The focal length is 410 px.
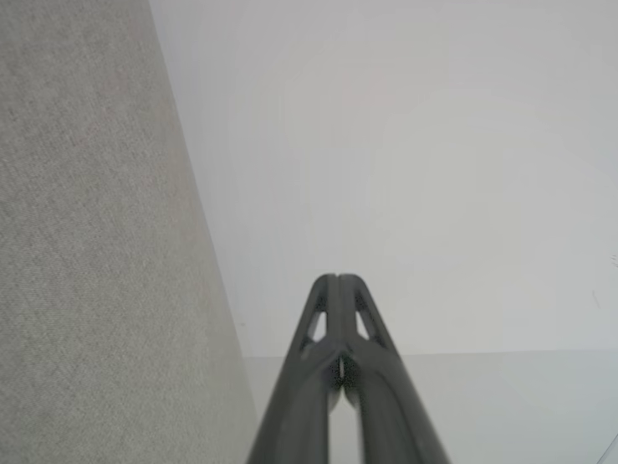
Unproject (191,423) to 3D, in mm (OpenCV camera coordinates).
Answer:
(-89, 145, 317)

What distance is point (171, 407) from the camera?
0.29 metres

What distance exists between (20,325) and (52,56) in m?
0.12

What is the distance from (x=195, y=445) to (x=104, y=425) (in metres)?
0.13

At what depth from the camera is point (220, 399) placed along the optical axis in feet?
1.25

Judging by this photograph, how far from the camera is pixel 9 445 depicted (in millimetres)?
166

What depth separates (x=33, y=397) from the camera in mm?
177

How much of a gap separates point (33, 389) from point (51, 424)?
2.0 cm

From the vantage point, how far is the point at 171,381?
28.4 centimetres

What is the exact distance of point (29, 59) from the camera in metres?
0.18

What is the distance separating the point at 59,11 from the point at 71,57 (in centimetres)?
2.1

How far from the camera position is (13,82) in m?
0.17

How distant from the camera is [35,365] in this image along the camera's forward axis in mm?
179

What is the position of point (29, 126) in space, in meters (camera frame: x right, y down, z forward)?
(-0.118, -0.045, 0.178)

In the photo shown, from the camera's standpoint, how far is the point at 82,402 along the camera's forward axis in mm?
204

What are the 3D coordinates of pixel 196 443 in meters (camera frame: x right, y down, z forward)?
(-0.088, 0.166, 0.329)
